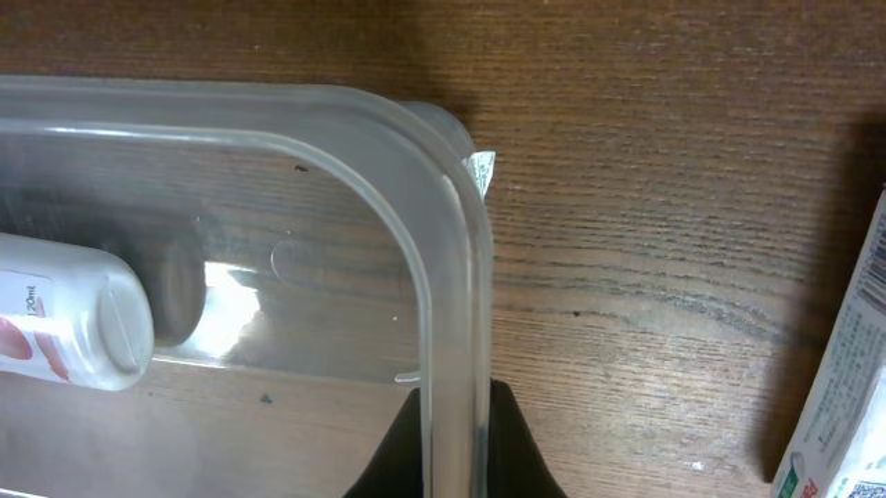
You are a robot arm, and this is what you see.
<question>The bottle at (x=75, y=310): left or right of the hand?</question>
<answer>left</answer>
<question>Please say if the container at (x=281, y=201) is on the left or right of the tool.</question>
<answer>left</answer>
<question>How far ahead of the fingertips is the container at (x=281, y=201), measured along the gripper's pointing direction?</question>
<answer>84 millimetres</answer>
